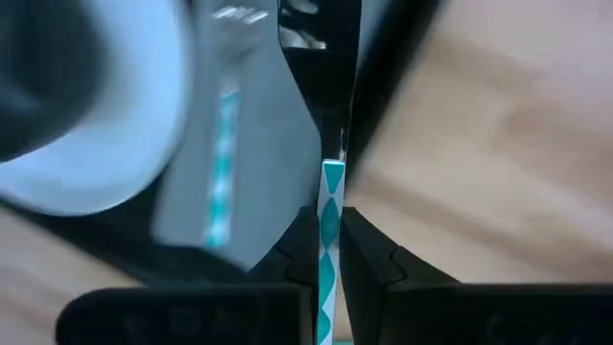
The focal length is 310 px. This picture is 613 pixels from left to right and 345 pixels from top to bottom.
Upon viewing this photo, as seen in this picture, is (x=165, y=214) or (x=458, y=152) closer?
(x=458, y=152)

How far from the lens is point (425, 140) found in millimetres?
209

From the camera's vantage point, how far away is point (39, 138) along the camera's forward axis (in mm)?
225

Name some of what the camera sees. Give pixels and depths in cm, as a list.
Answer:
- teal-handled fork [222,164]: 23.6 cm

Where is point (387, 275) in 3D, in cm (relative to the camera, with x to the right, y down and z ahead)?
(1.7, 2.1, 6.3)

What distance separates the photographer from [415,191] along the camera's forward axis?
22.0 centimetres

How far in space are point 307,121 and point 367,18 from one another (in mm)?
73

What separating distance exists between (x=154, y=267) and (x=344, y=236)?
252mm

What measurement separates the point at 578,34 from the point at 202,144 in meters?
0.25

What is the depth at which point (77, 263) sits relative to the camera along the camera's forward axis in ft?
1.03

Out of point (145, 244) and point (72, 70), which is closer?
point (72, 70)

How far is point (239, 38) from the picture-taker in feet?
0.68

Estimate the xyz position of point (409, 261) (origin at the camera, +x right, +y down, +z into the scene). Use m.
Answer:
(0.023, 0.020, 0.069)

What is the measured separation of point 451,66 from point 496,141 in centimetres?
5.6

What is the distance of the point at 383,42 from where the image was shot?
0.621 ft

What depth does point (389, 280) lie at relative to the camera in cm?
6.1

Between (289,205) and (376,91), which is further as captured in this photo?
(289,205)

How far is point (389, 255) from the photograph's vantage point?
71mm
